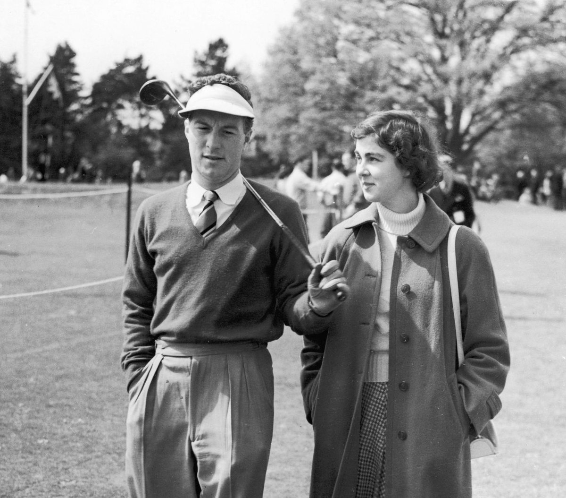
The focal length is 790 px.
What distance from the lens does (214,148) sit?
256 centimetres

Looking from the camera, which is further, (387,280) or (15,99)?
(15,99)

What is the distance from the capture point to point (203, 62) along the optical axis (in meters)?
41.1

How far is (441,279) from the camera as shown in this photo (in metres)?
2.65

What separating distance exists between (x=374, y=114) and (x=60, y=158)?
43168 millimetres

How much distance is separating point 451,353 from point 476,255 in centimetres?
34

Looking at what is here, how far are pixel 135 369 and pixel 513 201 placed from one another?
160 feet

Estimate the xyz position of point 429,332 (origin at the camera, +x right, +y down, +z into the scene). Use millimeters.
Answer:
(489, 277, 2613)

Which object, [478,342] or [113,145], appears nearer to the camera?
[478,342]

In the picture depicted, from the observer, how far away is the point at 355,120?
34.3 meters

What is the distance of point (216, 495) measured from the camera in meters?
2.40

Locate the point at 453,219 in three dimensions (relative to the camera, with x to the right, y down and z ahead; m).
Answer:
(1.97, -0.34, 9.08)

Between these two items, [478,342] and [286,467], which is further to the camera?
[286,467]

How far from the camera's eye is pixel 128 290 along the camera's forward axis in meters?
2.70

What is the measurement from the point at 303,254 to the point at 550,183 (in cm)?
4445

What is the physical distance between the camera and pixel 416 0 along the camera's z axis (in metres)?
34.9

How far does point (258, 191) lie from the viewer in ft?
8.68

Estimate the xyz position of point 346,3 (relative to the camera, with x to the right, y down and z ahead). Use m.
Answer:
(2.87, -11.02, 35.28)

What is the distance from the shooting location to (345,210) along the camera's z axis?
1459 centimetres

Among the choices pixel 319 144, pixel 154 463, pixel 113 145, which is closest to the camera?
pixel 154 463

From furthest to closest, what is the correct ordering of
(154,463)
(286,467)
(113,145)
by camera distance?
(113,145) → (286,467) → (154,463)

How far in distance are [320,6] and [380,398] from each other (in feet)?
116

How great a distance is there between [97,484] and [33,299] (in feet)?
19.0
